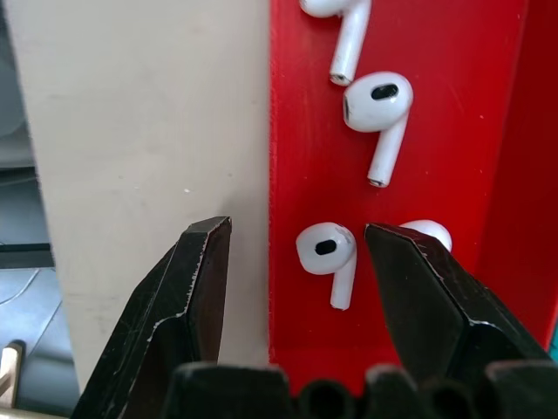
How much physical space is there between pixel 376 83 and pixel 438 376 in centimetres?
6.8

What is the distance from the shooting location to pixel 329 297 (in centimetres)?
11.2

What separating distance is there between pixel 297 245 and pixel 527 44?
0.09 m

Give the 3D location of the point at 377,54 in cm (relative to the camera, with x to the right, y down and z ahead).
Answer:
(2.8, -4.2, 9.4)

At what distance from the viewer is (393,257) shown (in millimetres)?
89

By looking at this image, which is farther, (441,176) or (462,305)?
(441,176)

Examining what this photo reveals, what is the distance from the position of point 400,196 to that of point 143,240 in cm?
8.1

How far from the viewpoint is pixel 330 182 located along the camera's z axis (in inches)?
4.11

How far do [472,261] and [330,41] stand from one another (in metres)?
0.08

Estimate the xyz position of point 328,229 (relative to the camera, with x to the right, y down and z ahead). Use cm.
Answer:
(1.6, 0.6, 10.2)

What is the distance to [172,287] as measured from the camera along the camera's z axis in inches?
2.57

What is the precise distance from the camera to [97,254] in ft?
0.36

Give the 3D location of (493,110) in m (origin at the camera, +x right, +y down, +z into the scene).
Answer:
(0.065, -0.029, 0.101)

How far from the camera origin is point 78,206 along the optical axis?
10.5 cm

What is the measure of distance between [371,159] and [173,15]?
0.07 metres

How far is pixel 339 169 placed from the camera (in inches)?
4.06

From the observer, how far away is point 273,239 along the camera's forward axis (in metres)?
0.11

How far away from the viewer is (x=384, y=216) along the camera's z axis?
108mm

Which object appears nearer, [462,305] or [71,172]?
[462,305]

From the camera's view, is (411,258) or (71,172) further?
(71,172)

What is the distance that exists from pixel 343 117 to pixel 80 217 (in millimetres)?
85
